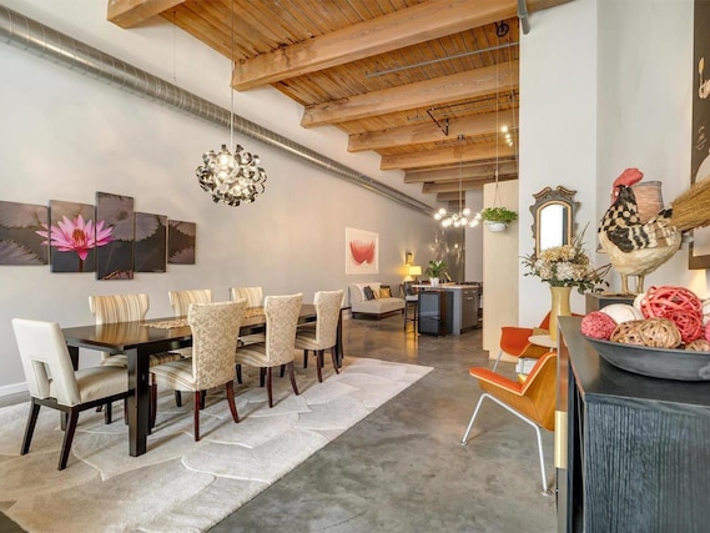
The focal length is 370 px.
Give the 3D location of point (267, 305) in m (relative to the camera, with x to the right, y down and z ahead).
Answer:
(-0.77, 0.34, 3.27)

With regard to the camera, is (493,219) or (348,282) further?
(348,282)

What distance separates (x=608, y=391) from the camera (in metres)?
0.55

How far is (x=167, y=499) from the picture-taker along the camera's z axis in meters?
1.98

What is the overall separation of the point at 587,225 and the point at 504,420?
7.25ft

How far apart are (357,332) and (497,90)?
4792mm

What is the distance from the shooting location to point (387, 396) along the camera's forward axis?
356 cm

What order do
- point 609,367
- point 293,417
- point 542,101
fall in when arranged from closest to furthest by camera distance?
1. point 609,367
2. point 293,417
3. point 542,101

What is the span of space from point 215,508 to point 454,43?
5729mm

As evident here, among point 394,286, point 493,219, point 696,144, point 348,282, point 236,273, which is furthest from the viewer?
point 394,286

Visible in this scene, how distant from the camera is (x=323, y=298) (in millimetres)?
3919

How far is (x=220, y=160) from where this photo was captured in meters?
3.87

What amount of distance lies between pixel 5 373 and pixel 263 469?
3118mm

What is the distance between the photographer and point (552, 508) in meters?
1.86

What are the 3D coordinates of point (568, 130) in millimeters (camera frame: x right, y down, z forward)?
(2361, -1502, 3961)

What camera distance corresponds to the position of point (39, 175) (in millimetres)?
3815

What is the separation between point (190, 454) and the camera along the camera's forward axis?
2.44 metres

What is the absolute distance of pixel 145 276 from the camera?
474cm

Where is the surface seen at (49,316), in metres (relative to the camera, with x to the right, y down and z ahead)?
(-3.15, 0.52, 3.91)

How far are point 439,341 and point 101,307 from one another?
4.78 m

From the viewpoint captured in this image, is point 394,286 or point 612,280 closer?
point 612,280

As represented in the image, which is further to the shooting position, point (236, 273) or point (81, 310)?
point (236, 273)

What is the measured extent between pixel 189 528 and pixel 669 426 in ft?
6.66
